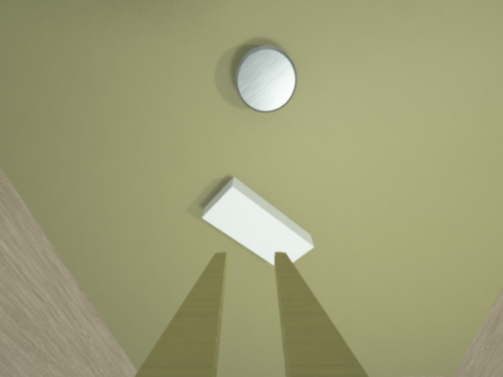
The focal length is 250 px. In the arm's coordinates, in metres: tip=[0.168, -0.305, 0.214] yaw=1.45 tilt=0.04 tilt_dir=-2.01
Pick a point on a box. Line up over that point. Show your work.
Box: pixel (256, 223)
Going straight down, the gripper lands at: (257, 101)
Gap right in the picture: about -0.001 m
Gap up in the picture: about -0.216 m
Picture right, in the arm's axes = (cos(yaw), sin(yaw)) = (cos(1.45), sin(1.45)) = (0.121, 0.993)
Picture up, in the arm's axes = (-sin(yaw), cos(yaw)) = (-0.993, 0.121)
Move = gap right * picture right + gap up * picture up = -0.001 * (0.121, 0.993) + (-0.216) * (-0.993, 0.121) = (0.214, -0.027) m
Goal = tip + move = (0.168, -0.305) + (0.214, -0.027) = (0.382, -0.332) m
Length of the move = sqrt(0.214^2 + (-0.027)^2) = 0.216 m
Lined up before the move (within 0.02 m)? 0.216 >= 0.02, so no
